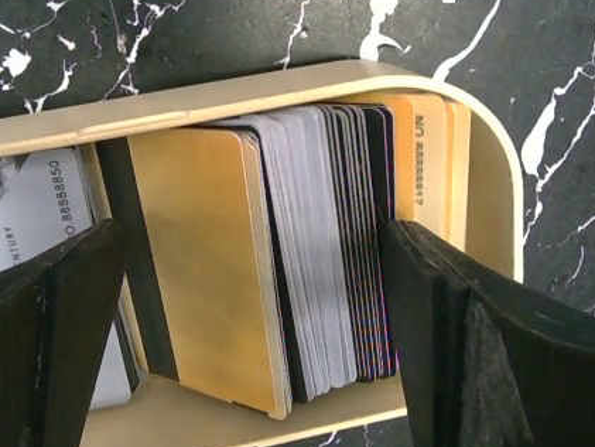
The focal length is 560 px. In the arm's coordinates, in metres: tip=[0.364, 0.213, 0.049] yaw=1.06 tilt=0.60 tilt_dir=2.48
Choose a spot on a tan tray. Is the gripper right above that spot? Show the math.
Tan tray: at (171, 426)
Going straight down, the gripper lands at: (253, 229)
Error right in the picture: about -0.025 m
Error up in the picture: about -0.064 m
Picture right, in the arm's axes = (cos(yaw), sin(yaw)) = (cos(1.06), sin(1.06)) = (0.489, 0.872)
Picture up, in the arm's axes = (-sin(yaw), cos(yaw)) = (-0.872, 0.489)
Move = error right * picture right + error up * picture up = -0.025 * (0.489, 0.872) + (-0.064) * (-0.872, 0.489) = (0.044, -0.053) m
Goal = tip + move = (0.364, 0.213) + (0.044, -0.053) = (0.408, 0.160) m
Length of the move = sqrt(0.044^2 + (-0.053)^2) = 0.069 m
Lined up (within 0.02 m)? 0.069 >= 0.02, so no
